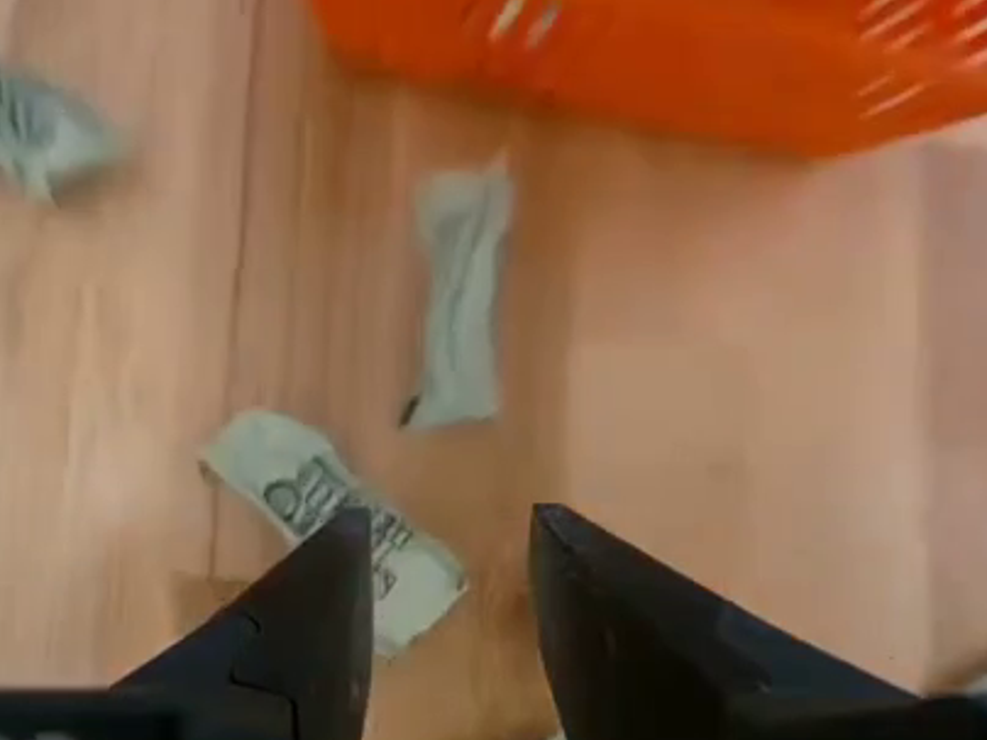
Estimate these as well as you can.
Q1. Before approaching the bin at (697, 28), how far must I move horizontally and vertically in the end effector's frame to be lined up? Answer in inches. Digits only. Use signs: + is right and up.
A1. 1.7, 2.7

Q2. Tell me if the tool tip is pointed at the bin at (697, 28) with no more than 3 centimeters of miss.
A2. no

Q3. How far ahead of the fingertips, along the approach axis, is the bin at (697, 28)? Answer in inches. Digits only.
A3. 2.0

